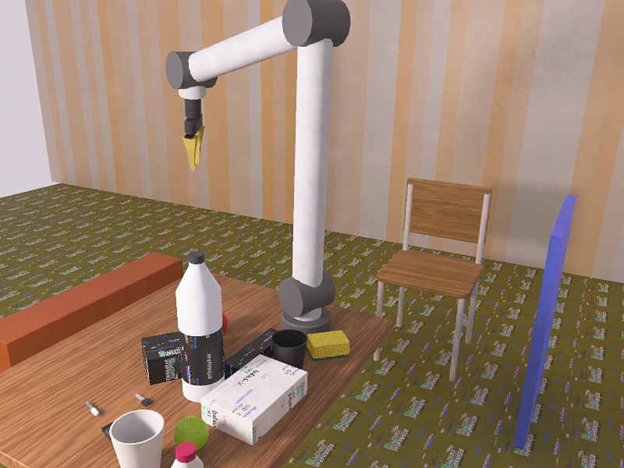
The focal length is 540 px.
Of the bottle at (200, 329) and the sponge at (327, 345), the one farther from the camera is the sponge.
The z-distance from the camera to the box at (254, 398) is 1.04 m.
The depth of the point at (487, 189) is 2.62 m.
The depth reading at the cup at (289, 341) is 1.24 m.
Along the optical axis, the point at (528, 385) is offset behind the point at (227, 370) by 0.87 m.
